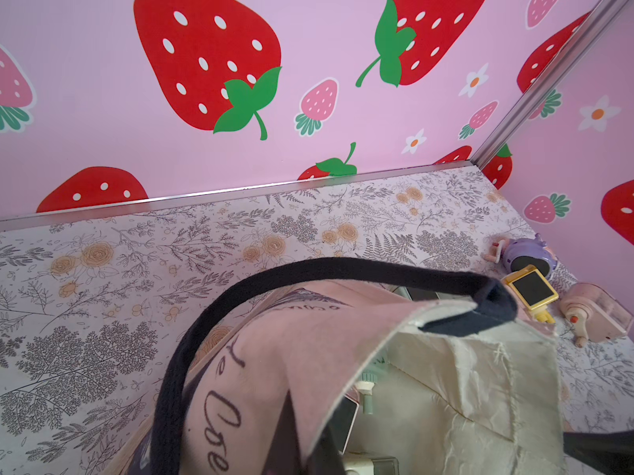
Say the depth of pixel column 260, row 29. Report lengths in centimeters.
The camera is separated from pixel column 260, row 29 by 32.8 centimeters.
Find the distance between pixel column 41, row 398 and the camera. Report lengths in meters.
The camera sees pixel column 41, row 398 at a depth of 0.273 meters.
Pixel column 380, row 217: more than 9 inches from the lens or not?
Yes
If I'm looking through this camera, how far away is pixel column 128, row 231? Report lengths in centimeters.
The estimated depth of pixel column 128, row 231 from the camera is 40.2 centimeters.
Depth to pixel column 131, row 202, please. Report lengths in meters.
Pixel column 131, row 202 lies at roughly 0.429 meters from the camera.
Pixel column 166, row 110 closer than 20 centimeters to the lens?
No
